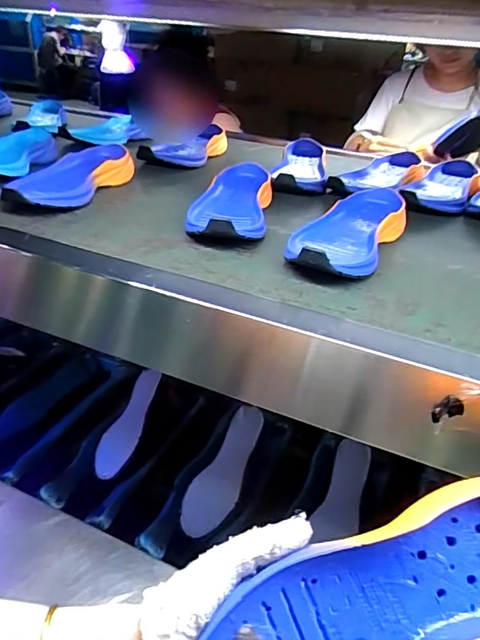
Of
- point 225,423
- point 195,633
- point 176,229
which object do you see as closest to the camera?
point 195,633

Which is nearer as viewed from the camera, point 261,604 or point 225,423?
point 261,604

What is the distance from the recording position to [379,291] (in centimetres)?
49.7

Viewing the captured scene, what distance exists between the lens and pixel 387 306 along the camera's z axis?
0.470m

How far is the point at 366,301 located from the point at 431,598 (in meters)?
0.257

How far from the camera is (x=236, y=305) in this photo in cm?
42.8

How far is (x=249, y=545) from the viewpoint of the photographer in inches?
12.49

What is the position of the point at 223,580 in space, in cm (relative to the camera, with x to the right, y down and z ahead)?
(-1.0, 16.5, 30.9)

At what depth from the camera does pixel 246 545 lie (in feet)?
1.043

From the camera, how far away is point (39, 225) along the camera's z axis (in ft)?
1.930

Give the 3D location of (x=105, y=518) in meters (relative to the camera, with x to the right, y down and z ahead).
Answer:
(-0.213, 0.314, 0.770)

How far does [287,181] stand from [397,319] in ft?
1.195

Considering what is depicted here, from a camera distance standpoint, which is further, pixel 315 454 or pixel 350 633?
pixel 315 454

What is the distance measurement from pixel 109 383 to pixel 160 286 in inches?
27.21

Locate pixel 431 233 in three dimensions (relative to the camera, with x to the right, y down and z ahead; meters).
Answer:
(0.264, -0.119, 0.669)

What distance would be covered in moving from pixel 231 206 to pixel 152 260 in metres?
0.182

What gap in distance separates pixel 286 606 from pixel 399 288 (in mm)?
324

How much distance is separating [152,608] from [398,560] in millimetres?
158

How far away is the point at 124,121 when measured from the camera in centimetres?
107.0

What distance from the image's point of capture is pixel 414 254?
0.590 m

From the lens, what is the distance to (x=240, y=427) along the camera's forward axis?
2.838 ft

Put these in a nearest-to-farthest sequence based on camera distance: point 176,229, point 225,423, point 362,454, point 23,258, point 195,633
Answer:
1. point 195,633
2. point 23,258
3. point 176,229
4. point 362,454
5. point 225,423

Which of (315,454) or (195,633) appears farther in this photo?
(315,454)
